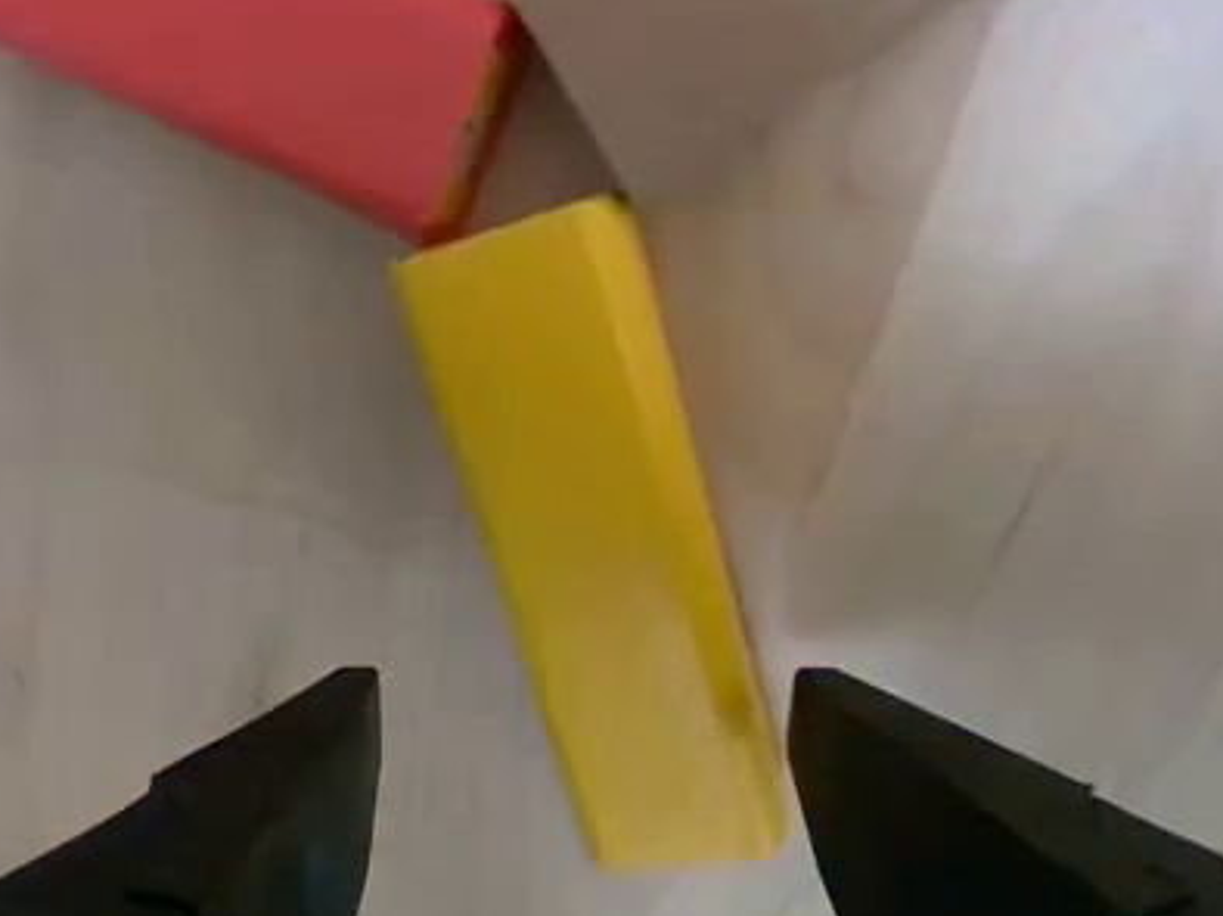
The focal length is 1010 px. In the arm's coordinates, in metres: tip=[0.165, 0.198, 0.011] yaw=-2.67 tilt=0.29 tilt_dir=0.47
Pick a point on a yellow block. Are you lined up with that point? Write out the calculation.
Yellow block: at (591, 526)
Going straight down, the gripper lands at: (599, 700)
Error right in the image ≈ -0.002 m
Error up in the image ≈ 0.020 m
Image right, in the arm's axes = (cos(yaw), sin(yaw)) = (cos(-2.67), sin(-2.67)) = (-0.891, -0.454)
Image up, in the arm's axes = (-sin(yaw), cos(yaw)) = (0.454, -0.891)
Move = error right × image right + error up × image up = -0.002 × (-0.891, -0.454) + 0.020 × (0.454, -0.891) = (0.011, -0.017) m
Target = tip + move = (0.165, 0.198) + (0.011, -0.017) = (0.176, 0.181) m
Distance to move = √(0.011² + (-0.017)²) = 0.02025 m
Lined up (within 0.02 m)? 0.02025 ≥ 0.02, so no
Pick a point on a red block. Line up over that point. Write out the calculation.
Red block: at (221, 63)
Going straight down, the gripper lands at: (599, 700)
Error right in the image ≈ -0.040 m
Error up in the image ≈ 0.064 m
Image right, in the arm's axes = (cos(yaw), sin(yaw)) = (cos(-2.67), sin(-2.67)) = (-0.891, -0.454)
Image up, in the arm's axes = (-sin(yaw), cos(yaw)) = (0.454, -0.891)
Move = error right × image right + error up × image up = -0.040 × (-0.891, -0.454) + 0.064 × (0.454, -0.891) = (0.065, -0.039) m
Target = tip + move = (0.165, 0.198) + (0.065, -0.039) = (0.230, 0.159) m
Distance to move = √(0.065² + (-0.039)²) = 0.076 m
Lined up before the move (within 0.02 m)? 0.076 ≥ 0.02, so no
